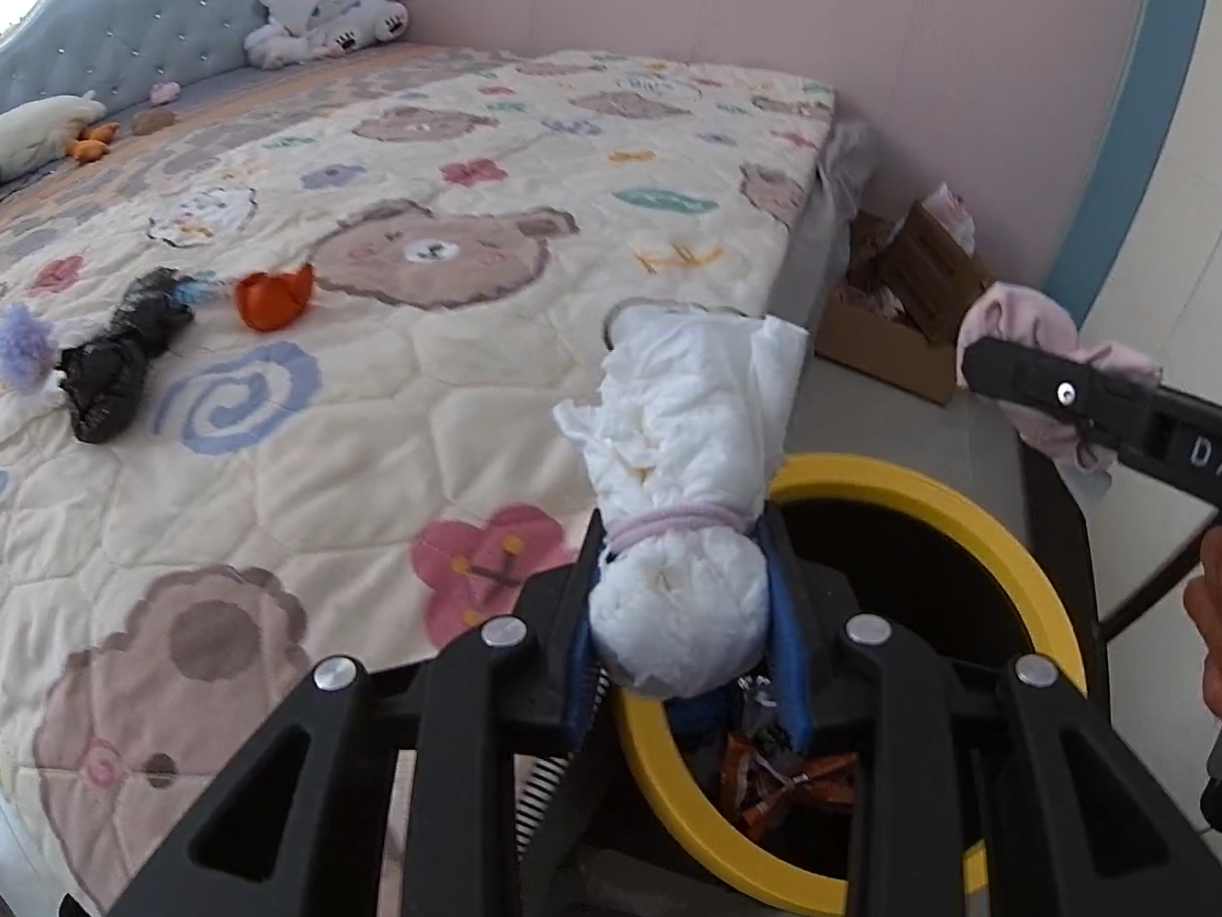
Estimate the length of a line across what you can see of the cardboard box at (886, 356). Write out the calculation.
Physical span ≈ 15.3 cm
Opposite edges: (878, 378), (900, 322)
Apparent span = √((900 - 878)² + (378 - 322)²) = 60 px
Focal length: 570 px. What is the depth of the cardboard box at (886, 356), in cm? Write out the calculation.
Distance from the camera = focal length · physical span / apparent span = 570 · 15.3 / 60 = 145.3 cm
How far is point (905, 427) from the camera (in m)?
1.278
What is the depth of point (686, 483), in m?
0.101
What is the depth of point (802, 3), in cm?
129.6
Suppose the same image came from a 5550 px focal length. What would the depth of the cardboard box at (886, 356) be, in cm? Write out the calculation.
Distance from the camera = focal length · physical span / apparent span = 5550 · 15.3 / 60 = 1415.2 cm
